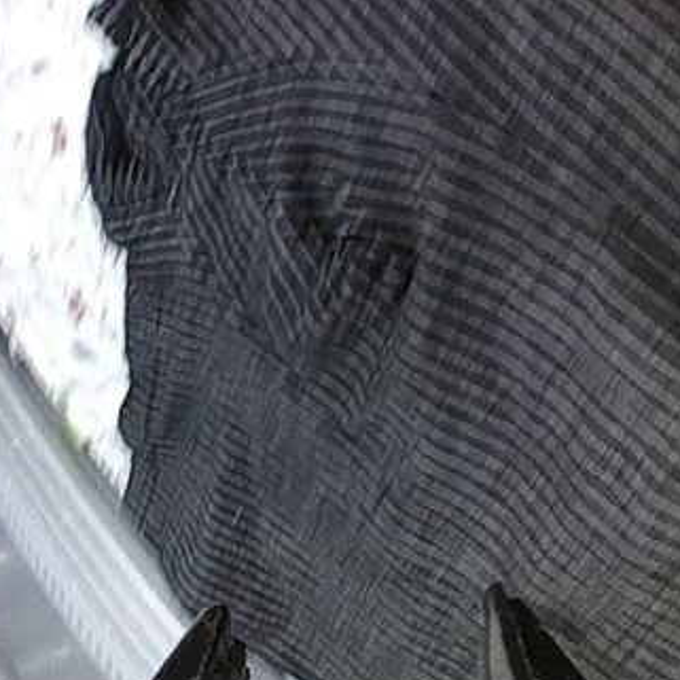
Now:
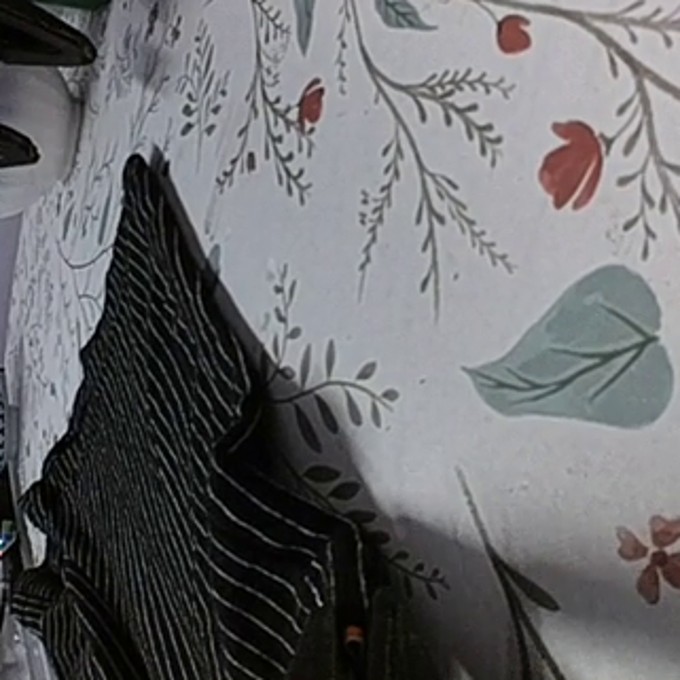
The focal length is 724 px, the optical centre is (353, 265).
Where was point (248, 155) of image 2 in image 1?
out of view
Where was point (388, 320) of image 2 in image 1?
out of view
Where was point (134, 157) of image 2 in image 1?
out of view
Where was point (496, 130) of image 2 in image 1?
out of view
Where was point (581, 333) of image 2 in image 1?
out of view
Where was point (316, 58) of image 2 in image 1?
out of view
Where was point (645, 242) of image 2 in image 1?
out of view
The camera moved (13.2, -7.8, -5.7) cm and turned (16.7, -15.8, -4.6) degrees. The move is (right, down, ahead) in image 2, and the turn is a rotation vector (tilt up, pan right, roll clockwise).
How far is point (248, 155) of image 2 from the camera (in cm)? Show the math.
Match in image 1: out of view, so can't triangulate
Depth by eye ~ 18.0 cm
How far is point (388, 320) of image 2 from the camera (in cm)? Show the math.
Match in image 1: out of view, so can't triangulate
Depth by eye ~ 12.1 cm
